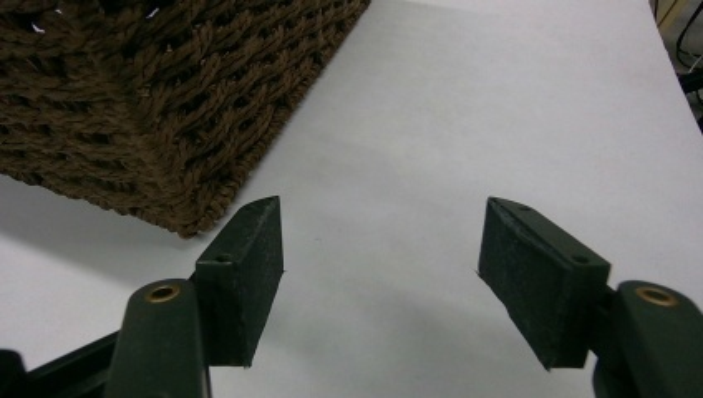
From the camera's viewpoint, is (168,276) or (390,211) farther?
(390,211)

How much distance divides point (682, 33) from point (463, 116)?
1572mm

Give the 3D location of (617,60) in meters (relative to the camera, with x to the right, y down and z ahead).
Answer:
(0.181, -0.094, 0.242)

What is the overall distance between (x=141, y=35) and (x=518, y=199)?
0.155m

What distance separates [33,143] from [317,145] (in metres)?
0.112

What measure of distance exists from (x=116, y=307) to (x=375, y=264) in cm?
9.5

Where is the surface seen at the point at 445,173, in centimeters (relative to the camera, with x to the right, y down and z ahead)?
(4.5, -1.2, 17.3)

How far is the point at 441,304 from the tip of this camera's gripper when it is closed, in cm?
4.4

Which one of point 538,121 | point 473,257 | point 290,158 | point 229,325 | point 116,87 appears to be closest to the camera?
point 229,325

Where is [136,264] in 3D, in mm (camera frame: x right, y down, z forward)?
(-83, 25, 138)

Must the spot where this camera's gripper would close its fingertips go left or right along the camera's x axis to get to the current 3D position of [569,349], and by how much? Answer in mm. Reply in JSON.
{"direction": "right", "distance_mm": 34}

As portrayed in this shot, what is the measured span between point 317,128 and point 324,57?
5.3cm

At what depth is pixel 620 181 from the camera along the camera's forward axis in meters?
0.172

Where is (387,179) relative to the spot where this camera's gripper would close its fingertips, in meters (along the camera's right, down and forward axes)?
(0.008, -0.015, 0.056)

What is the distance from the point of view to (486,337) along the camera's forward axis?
124 millimetres

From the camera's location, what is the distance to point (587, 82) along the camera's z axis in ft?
0.739

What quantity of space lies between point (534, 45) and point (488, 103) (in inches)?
3.36

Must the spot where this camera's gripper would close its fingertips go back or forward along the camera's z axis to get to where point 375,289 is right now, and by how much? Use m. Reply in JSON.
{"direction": "forward", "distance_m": 0.022}

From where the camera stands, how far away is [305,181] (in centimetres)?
16.7

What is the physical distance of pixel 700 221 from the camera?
0.519 ft

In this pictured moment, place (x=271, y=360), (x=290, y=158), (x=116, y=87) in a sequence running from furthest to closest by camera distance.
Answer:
(x=290, y=158) → (x=271, y=360) → (x=116, y=87)

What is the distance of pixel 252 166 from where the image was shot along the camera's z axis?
0.163 m

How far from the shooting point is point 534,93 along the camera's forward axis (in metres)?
0.215

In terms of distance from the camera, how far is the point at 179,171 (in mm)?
126

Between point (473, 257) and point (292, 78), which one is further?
point (292, 78)

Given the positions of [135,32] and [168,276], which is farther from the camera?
[168,276]

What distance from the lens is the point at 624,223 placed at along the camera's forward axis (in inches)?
6.16
